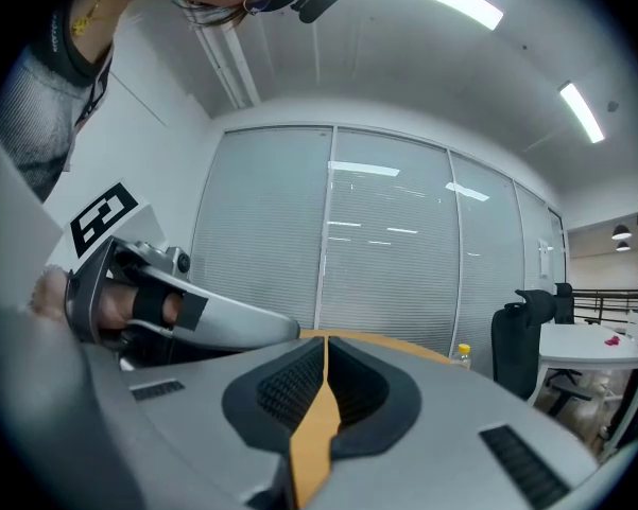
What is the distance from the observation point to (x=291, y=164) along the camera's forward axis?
1.182 m

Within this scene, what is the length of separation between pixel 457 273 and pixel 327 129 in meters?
1.629

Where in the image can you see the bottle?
[465,352]

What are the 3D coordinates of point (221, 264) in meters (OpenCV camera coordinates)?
(-0.742, 0.072, 1.117)

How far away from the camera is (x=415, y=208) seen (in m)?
1.101

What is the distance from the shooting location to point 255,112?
1.272 metres

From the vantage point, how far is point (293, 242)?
1110 mm

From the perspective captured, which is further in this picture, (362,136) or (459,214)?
(362,136)

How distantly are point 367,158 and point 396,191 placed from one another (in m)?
0.361

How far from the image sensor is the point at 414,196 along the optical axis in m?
1.110

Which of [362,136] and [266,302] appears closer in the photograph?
[266,302]

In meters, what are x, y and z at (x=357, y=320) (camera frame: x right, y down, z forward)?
(0.262, 0.455, 1.043)

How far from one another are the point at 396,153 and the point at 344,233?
0.876m

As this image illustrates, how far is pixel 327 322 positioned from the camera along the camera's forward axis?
1053 mm

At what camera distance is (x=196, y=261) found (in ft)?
3.704

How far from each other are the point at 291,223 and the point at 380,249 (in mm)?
660

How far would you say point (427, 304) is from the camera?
1022 mm

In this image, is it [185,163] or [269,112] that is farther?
[269,112]
